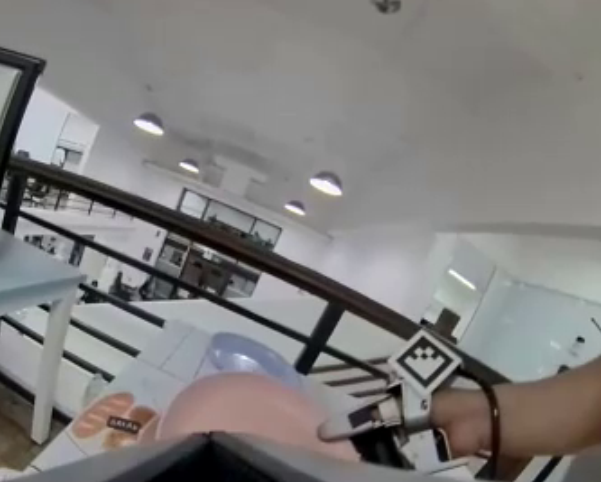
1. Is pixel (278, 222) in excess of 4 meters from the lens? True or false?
true
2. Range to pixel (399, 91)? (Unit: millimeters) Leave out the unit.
3513
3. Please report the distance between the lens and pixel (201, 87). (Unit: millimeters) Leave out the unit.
4306
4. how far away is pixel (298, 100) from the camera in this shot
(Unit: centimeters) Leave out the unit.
425.4
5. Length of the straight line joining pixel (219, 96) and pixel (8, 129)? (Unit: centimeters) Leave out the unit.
480.6
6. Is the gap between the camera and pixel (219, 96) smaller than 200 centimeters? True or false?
false
